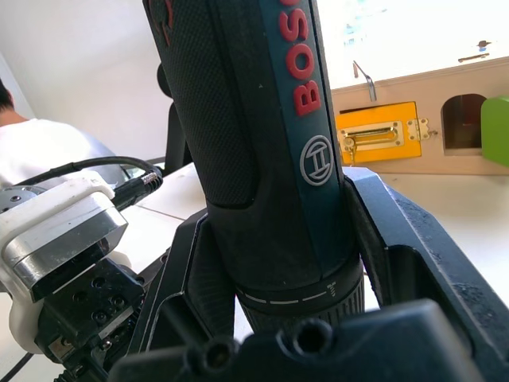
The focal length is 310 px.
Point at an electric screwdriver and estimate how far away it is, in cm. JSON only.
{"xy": [242, 61], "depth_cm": 5.6}
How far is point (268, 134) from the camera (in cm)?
6.0
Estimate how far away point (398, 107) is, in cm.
33.8
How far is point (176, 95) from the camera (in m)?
0.065
